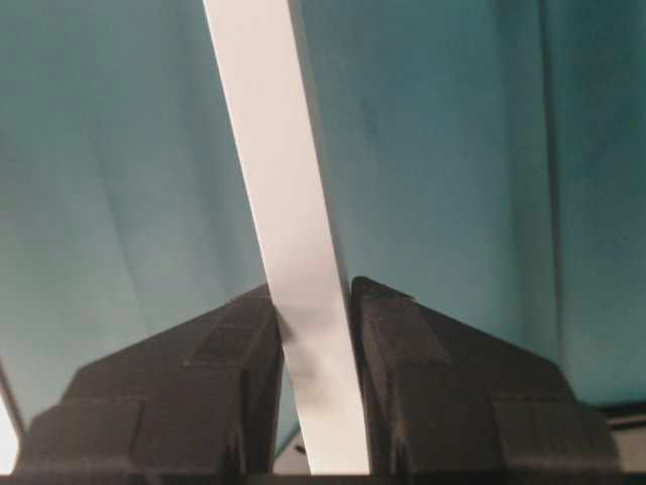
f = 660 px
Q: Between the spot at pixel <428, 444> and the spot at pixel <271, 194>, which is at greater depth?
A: The more distant is the spot at pixel <271, 194>.
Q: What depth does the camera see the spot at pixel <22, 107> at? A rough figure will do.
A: Roughly 479 millimetres from the viewpoint.
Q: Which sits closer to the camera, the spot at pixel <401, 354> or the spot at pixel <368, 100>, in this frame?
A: The spot at pixel <401, 354> is in front.
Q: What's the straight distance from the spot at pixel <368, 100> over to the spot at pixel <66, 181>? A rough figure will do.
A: ~235 millimetres
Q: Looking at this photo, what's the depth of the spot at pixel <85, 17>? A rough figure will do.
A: Depth: 456 millimetres.
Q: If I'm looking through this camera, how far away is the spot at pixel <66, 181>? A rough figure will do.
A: I'd estimate 497 millimetres.
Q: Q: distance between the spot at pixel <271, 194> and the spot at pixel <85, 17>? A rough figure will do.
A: Close to 396 millimetres.
